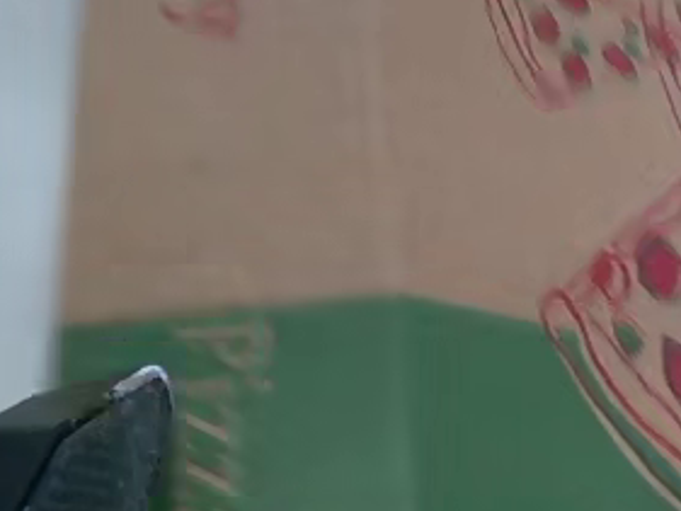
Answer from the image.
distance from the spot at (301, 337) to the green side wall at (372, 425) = 0.6 in
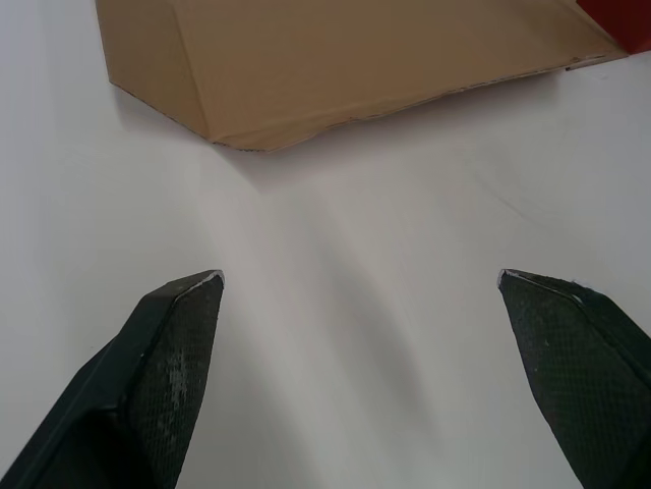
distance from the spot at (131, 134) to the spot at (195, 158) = 1.4 in
